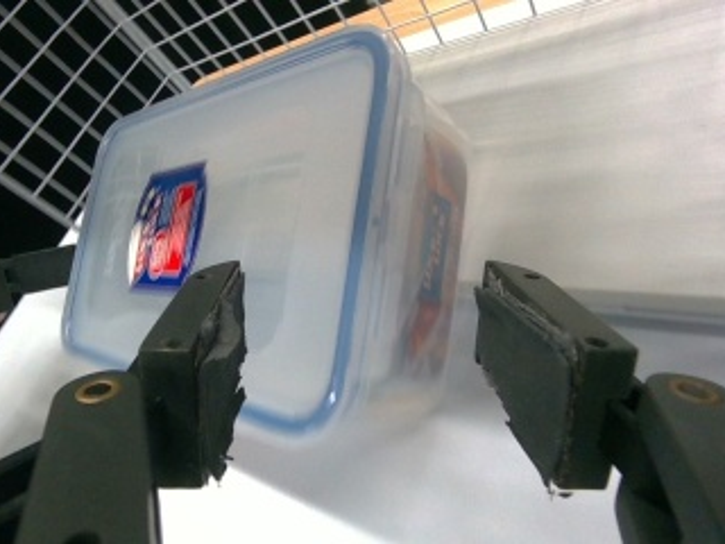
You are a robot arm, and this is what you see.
**camera to the spot at 583,264 distance pls
In mm, please.**
179

**Is the spot at 223,289 nearer to the point the photo was taken from than the spot at 55,273? (Y/N)**
Y.

**Between the spot at 336,486 and the spot at 55,273, what's the distance (mm)?**
200

**The spot at 336,486 — depth (mm)?**
189

**Which of these is closer to the viewer: the spot at 495,28 or the spot at 243,148?**
spot at 243,148

**Estimate depth: the spot at 576,205. In mm, please.**
193

